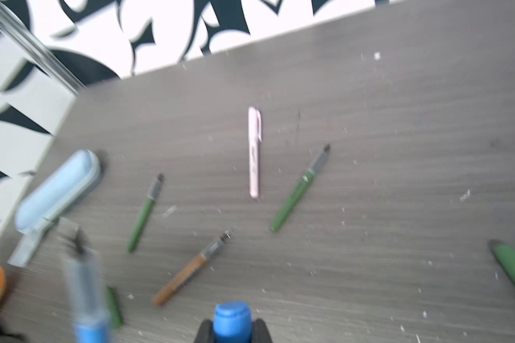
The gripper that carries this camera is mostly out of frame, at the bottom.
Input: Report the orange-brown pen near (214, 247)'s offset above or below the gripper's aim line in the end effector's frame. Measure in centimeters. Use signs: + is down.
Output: 12.5
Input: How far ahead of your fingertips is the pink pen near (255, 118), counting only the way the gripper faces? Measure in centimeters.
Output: 32.7
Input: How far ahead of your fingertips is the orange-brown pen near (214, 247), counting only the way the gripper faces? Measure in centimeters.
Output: 19.6
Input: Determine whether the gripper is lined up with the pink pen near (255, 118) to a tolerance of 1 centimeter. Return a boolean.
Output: false
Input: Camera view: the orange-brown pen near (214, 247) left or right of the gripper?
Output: left
